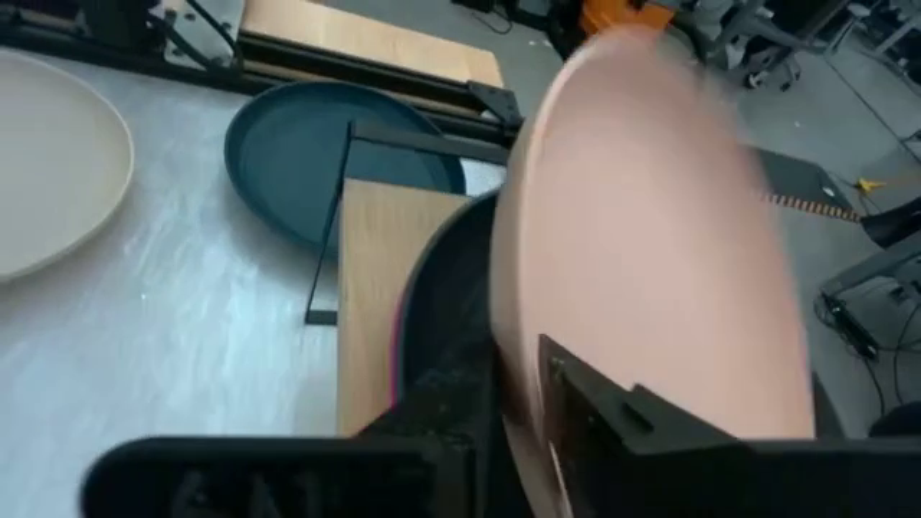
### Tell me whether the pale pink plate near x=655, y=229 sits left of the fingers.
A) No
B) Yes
A) No

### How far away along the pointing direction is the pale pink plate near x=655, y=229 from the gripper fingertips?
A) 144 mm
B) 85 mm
B) 85 mm

